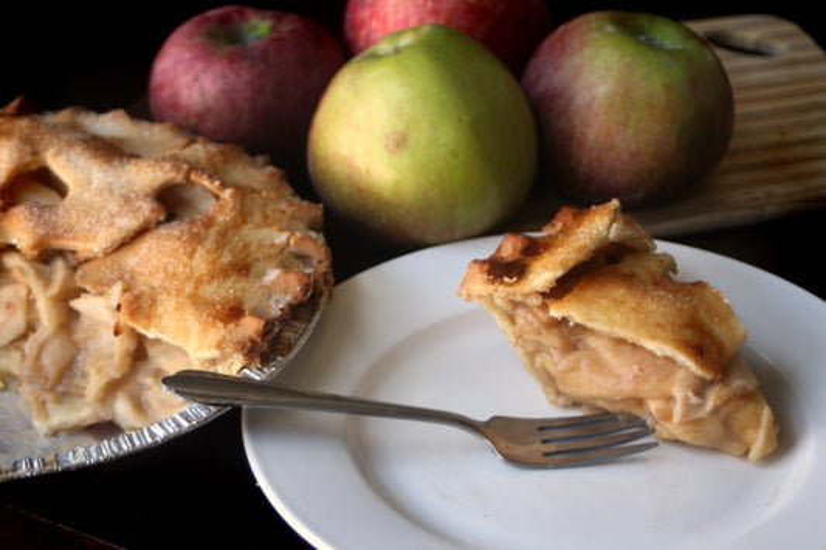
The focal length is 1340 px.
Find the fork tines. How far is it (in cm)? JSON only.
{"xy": [592, 439], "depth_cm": 44.7}
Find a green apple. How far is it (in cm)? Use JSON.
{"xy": [423, 138], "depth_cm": 52.4}
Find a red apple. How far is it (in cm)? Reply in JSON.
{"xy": [628, 107], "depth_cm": 55.0}
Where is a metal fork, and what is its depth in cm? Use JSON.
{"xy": [498, 431], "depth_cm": 44.9}
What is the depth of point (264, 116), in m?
0.596
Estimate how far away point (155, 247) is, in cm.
47.0
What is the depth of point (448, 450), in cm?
44.8
